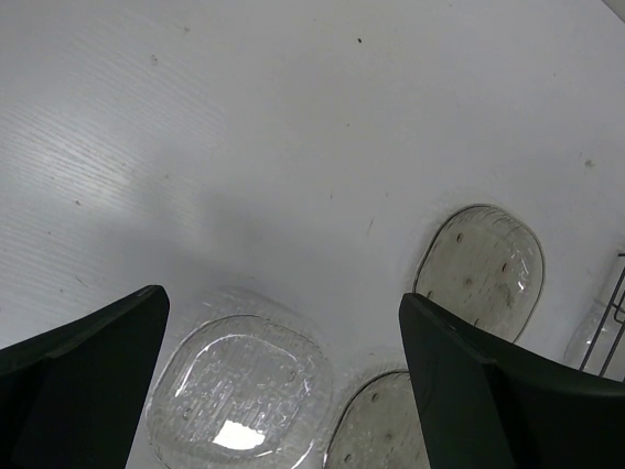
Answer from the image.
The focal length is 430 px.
Operator: Give the depth of point (87, 268) relative to the camera. In inches, please. No need to be exact. Format: JSON
Robot: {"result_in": 12}
Operator: Is the gap between the camera and point (266, 270) smaller than 30 in? Format: JSON
Robot: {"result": true}
Operator: How much distance separates the camera from point (567, 447)? In inches, please. No need to be exact. Format: JSON
Robot: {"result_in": 2}
Operator: Estimate the distance between the camera and point (606, 36). In inches, please. No need to be exact. Format: JSON
Robot: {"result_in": 18}
Operator: I'd like the distance from the camera to point (322, 269). In inches, please. No need to be exact. Format: JSON
Robot: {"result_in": 15}
Operator: How much is the distance from point (322, 269) to point (606, 36)? In inches, please. No need to be exact. Format: JSON
Robot: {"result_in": 15}
Operator: what is distance of point (132, 314) to the camera
In inches, please. No need to be exact. Format: JSON
Robot: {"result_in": 5}
Operator: What's the camera's distance to point (440, 294)? In inches, please. No need to be exact. Format: JSON
Robot: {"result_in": 16}
